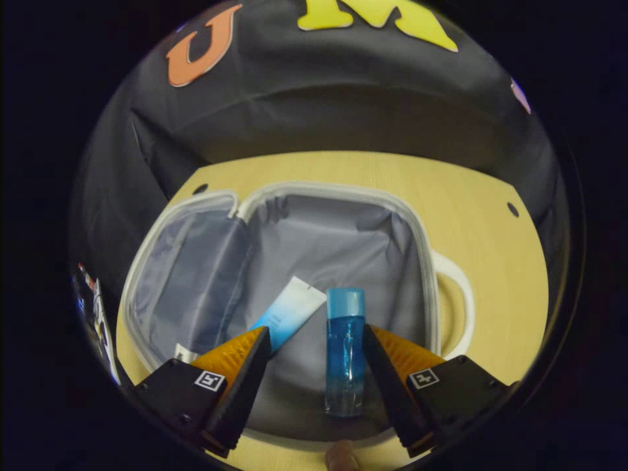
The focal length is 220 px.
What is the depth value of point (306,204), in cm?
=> Roughly 28.5 centimeters from the viewpoint.
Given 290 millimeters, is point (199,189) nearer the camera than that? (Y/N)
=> N
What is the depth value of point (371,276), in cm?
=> I'd estimate 24.6 centimeters.
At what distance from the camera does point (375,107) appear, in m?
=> I'd say 0.436 meters.
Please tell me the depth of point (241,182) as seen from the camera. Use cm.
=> Close to 47.6 centimeters.
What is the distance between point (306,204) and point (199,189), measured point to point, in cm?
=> Roughly 37.3 centimeters.
